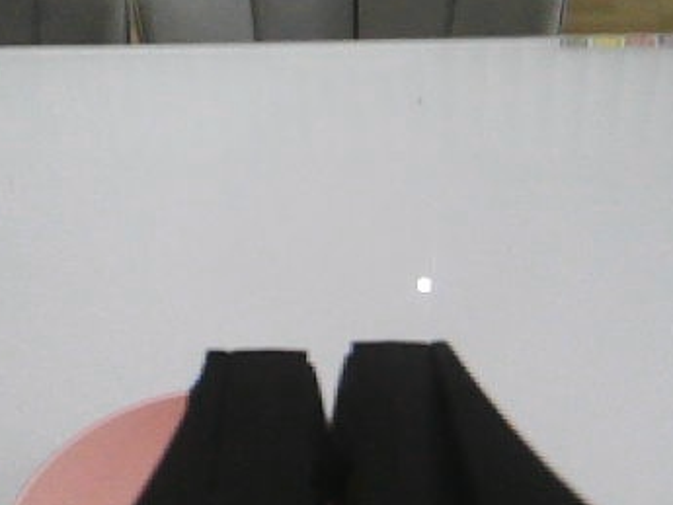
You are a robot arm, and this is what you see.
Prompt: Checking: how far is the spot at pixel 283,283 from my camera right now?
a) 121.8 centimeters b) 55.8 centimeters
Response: b

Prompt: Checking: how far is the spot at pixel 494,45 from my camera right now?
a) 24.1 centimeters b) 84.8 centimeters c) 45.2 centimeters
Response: b

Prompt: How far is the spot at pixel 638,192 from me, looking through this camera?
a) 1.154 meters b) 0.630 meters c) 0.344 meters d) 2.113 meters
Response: b

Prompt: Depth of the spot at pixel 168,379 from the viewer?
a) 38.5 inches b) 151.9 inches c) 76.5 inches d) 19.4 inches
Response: d

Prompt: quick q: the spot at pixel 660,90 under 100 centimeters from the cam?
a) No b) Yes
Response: b

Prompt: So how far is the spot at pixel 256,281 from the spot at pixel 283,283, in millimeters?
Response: 16 millimeters

